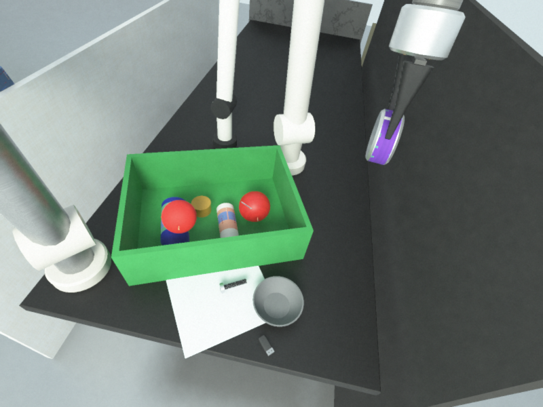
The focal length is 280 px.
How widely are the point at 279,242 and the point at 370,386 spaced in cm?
32.3

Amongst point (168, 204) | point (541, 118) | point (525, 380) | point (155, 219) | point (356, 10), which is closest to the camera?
point (525, 380)

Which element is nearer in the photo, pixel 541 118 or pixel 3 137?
pixel 3 137

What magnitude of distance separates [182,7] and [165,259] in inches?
54.43

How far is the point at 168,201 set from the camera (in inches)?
27.44

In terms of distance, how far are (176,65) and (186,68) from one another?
0.462ft

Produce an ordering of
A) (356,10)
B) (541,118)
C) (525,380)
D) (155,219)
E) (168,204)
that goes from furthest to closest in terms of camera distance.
1. (356,10)
2. (155,219)
3. (168,204)
4. (541,118)
5. (525,380)

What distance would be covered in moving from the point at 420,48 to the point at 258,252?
462 mm

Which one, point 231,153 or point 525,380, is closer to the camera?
point 525,380

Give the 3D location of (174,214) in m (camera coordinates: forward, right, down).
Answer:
(0.589, -0.203, 0.022)

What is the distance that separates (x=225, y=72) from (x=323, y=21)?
138.6cm

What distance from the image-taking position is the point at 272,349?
55.4cm

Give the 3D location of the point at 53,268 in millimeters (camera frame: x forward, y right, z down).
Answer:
(586, -450, 135)

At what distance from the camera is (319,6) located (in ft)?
2.022

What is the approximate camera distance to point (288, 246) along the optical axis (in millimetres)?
641

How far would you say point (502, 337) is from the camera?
37.6 cm

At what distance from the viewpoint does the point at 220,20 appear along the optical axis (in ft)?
2.197

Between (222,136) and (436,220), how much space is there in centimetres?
64.6

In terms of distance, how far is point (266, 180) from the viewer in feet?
2.858

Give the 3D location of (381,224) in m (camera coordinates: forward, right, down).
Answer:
(0.918, 0.358, 0.069)

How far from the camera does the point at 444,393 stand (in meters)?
0.464

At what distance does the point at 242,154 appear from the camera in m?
0.783
